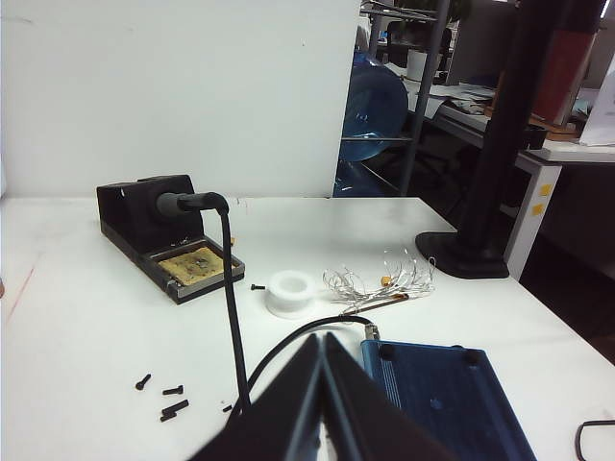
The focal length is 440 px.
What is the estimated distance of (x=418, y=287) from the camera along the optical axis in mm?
456

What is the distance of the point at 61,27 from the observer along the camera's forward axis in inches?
19.74

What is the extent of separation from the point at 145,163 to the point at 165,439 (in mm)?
420

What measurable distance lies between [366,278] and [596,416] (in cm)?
22.7

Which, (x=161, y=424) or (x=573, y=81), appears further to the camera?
(x=573, y=81)

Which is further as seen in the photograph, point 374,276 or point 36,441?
point 374,276

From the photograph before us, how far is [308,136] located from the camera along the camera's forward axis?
0.647m

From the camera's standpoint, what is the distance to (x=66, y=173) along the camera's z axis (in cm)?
57.9

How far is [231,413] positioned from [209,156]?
1.337 feet

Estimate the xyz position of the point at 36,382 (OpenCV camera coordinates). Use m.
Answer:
(-0.187, 0.104, 0.298)

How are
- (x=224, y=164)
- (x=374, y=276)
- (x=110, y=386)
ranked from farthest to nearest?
(x=224, y=164)
(x=374, y=276)
(x=110, y=386)

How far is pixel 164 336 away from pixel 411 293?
0.240 m

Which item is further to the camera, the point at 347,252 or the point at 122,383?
the point at 347,252

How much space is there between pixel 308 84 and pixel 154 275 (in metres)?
0.348

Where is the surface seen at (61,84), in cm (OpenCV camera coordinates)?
(-30.3, -17.6, 53.0)

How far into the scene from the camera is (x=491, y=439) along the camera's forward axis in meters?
0.254

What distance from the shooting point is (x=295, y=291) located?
1.341ft

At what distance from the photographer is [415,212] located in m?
0.644

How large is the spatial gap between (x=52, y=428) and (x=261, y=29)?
488mm

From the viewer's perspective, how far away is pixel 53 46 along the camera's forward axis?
1.669 ft

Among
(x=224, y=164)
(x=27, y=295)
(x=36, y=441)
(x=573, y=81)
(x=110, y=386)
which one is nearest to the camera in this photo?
(x=36, y=441)

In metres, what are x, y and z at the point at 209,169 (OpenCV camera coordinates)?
(-0.148, -0.086, 0.628)

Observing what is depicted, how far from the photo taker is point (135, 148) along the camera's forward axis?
1.931ft
